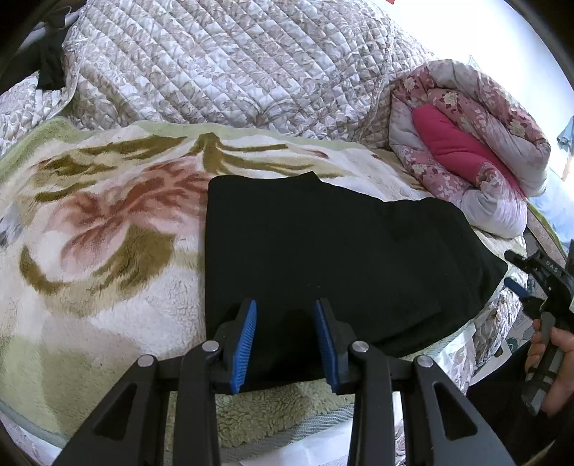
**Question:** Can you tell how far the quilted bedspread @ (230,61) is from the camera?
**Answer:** Looks like 342 mm.

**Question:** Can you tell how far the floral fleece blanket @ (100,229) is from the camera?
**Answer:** Looks like 157 mm.

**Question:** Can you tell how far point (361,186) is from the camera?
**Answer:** Looks like 324 mm.

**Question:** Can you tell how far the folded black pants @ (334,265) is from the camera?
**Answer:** Looks like 168 mm.

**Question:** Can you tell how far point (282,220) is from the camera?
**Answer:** Looks like 192 mm.

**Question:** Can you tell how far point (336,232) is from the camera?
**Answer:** Looks like 198 mm.

